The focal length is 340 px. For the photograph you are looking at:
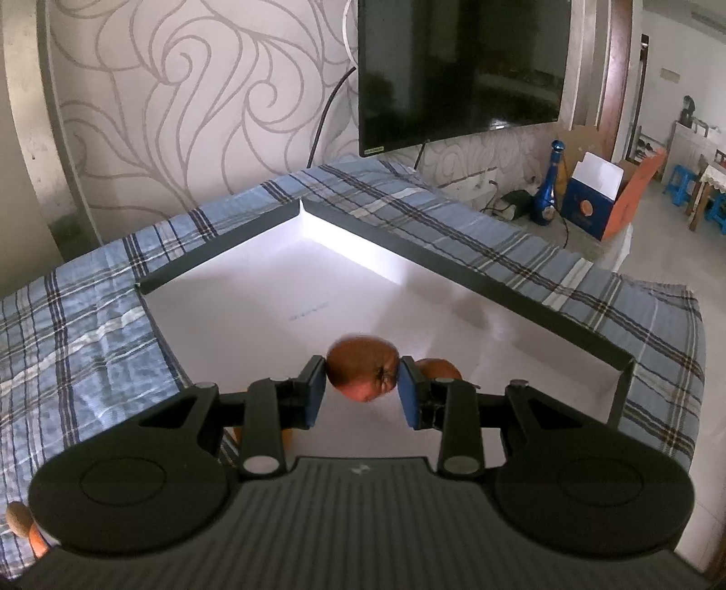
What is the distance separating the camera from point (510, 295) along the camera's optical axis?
8.00 inches

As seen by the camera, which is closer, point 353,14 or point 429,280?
point 429,280

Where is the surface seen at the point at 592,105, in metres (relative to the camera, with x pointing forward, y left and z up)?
(1.307, -1.228, 0.960)

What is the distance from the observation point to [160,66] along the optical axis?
33.8 cm

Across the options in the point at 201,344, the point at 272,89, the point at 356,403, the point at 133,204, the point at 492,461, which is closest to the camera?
the point at 492,461

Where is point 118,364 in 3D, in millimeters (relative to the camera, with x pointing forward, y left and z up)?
(208, 189, -61)

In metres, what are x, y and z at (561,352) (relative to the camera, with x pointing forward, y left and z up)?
(0.187, -0.127, -0.043)

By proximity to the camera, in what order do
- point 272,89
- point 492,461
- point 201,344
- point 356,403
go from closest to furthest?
1. point 492,461
2. point 356,403
3. point 201,344
4. point 272,89

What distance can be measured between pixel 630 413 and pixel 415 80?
23.67 inches

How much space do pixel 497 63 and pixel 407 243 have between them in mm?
705

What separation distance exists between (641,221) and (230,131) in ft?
7.171

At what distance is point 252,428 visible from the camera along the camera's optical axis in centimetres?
7.4

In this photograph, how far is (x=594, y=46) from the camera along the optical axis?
41.54 inches

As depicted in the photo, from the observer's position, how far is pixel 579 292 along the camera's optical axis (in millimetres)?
259

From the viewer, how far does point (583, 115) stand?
1314mm

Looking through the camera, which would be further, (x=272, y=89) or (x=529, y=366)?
(x=272, y=89)

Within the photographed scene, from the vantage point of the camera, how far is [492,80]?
0.668 meters

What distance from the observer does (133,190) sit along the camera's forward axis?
41.0 cm

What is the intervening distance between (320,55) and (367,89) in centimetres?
11.0

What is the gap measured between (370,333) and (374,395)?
9.7cm

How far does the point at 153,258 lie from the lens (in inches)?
12.09

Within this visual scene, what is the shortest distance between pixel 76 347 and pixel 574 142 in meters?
1.562

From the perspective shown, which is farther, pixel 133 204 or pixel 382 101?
pixel 382 101
